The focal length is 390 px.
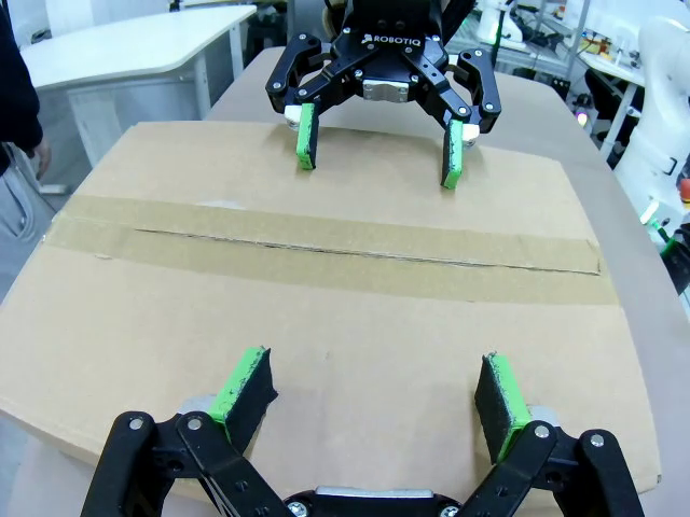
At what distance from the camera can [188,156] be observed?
24.9 centimetres

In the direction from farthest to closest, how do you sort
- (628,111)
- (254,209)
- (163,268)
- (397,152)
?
(628,111) > (397,152) > (254,209) > (163,268)

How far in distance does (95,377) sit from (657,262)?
0.513m

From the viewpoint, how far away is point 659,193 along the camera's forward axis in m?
0.502

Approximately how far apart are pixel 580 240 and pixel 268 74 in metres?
0.581

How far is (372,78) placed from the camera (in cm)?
24.2

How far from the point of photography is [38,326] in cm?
15.0

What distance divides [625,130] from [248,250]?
2057 mm

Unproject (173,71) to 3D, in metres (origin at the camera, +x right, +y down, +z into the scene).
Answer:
(-0.420, -0.466, 0.803)

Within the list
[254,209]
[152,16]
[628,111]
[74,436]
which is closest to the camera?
[74,436]

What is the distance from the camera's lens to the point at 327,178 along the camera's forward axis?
0.234 m

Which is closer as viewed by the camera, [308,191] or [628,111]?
[308,191]

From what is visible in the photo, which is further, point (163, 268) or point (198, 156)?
point (198, 156)

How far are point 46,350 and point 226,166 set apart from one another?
157mm

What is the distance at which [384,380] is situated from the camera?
14.5cm

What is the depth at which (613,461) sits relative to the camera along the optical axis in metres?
0.071

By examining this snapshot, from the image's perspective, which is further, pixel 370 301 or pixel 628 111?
pixel 628 111

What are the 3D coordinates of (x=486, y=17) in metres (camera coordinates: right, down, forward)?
(0.557, -0.981, 1.271)

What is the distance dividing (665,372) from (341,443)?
0.318 m

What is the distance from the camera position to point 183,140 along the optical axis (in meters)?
0.263

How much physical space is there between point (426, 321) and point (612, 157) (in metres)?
2.052

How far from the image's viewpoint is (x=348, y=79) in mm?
245

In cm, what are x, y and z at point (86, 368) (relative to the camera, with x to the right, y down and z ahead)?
(-11.3, 4.5, 13.9)
